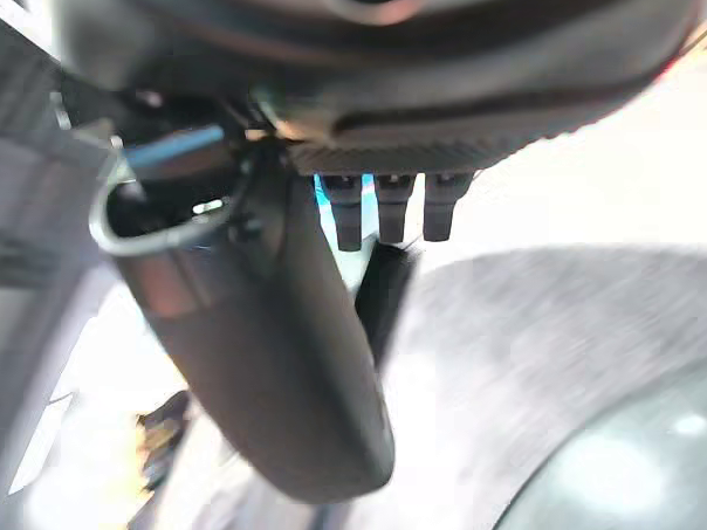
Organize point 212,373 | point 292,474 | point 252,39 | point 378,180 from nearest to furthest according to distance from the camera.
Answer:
point 252,39
point 212,373
point 292,474
point 378,180

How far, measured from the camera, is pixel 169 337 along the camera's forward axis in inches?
2.49

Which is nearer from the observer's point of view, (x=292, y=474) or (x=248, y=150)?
(x=248, y=150)

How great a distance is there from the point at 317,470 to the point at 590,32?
0.326 ft

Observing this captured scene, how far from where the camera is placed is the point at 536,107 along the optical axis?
0.171ft

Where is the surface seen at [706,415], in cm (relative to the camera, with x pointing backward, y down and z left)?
(-12.1, 5.4, -12.6)

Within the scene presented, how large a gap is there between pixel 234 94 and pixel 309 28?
0.050 ft

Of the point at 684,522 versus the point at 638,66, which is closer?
the point at 638,66

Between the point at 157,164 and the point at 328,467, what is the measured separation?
7.7 cm

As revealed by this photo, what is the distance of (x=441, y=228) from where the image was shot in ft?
0.425

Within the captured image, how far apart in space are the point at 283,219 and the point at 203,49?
0.027 meters

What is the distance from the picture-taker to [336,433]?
0.267ft

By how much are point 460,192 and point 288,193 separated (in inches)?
2.69

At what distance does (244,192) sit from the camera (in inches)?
2.26

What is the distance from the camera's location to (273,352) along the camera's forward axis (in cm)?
6.6

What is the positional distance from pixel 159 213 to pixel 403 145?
0.147ft

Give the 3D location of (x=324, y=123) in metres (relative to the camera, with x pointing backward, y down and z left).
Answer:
(-0.056, -0.022, 0.005)

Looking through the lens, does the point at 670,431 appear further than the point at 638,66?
Yes

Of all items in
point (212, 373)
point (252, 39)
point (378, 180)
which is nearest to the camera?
point (252, 39)

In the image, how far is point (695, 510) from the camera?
10.4 centimetres

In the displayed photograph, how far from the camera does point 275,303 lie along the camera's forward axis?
6.3cm

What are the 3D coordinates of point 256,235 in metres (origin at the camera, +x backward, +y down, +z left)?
(-0.059, -0.005, 0.016)

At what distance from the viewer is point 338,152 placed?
0.069 meters
